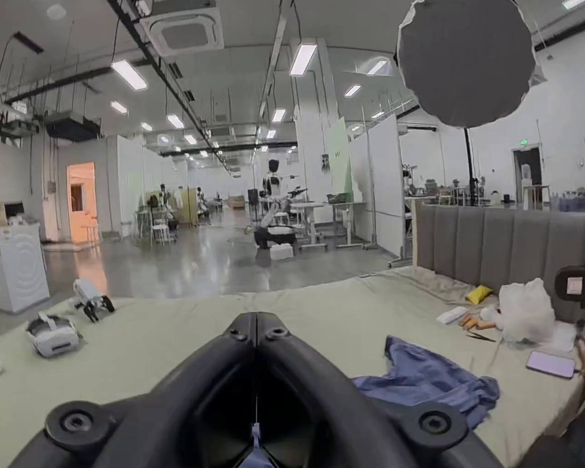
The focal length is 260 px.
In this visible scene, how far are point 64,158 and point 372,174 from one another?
8107 mm

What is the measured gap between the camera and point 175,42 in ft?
8.969

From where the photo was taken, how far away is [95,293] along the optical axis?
92.5 centimetres

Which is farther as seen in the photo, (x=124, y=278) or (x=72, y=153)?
(x=72, y=153)

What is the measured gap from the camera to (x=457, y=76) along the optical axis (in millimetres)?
1033

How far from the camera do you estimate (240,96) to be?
7.651 m

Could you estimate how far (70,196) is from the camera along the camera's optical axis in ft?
18.196

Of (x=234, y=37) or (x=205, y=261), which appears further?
(x=234, y=37)

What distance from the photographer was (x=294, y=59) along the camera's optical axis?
162.11 inches

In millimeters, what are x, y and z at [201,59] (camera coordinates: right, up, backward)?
(-2490, 4992, -5991)

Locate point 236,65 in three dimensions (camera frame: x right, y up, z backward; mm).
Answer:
(-1538, 4980, -6483)

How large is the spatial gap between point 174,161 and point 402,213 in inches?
263.53

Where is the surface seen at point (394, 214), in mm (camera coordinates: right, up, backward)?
(1320, 226, -3198)

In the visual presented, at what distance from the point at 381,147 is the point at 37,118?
814.7 cm

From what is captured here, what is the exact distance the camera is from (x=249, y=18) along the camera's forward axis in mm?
4554

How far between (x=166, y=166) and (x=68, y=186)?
3.133 metres

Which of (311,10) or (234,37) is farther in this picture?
(234,37)

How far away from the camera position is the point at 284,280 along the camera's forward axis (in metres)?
2.943

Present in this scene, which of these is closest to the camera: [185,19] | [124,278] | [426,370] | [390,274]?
[426,370]

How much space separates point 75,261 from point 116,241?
2.137 metres

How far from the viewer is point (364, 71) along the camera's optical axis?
22.605 ft

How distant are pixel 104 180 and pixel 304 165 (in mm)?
5517

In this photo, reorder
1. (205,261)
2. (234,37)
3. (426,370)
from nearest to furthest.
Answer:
(426,370) → (205,261) → (234,37)
